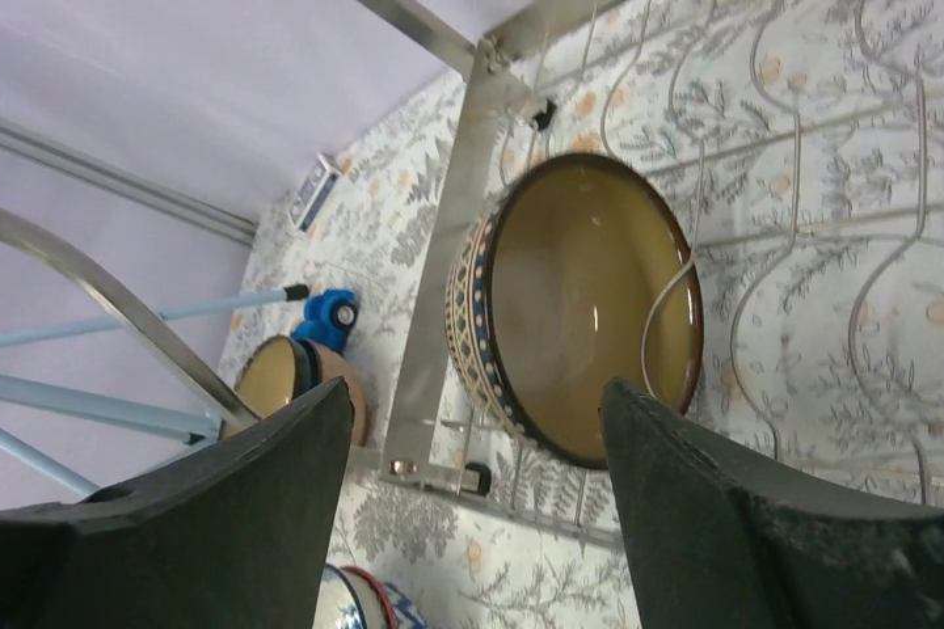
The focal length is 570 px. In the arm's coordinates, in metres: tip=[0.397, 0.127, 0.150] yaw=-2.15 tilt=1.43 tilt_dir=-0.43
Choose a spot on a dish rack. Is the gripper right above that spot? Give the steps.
Dish rack: pixel (747, 130)
Going straight down, the gripper lands at: (732, 476)
Offset right in the picture: about 0.045 m
Offset up in the picture: about 0.165 m
Picture right, in the arm's axes = (cos(yaw), sin(yaw)) = (cos(-2.15), sin(-2.15)) = (-0.547, -0.837)
Picture up, in the arm's axes = (-sin(yaw), cos(yaw)) = (0.837, -0.547)
Move = offset right * picture right + offset up * picture up = 0.045 * (-0.547, -0.837) + 0.165 * (0.837, -0.547) = (0.113, -0.128) m
Target = tip + move = (0.397, 0.127) + (0.113, -0.128) = (0.510, -0.001) m
Distance to move = sqrt(0.113^2 + (-0.128)^2) = 0.171 m
Lined up (within 0.02 m)? 0.171 >= 0.02, so no
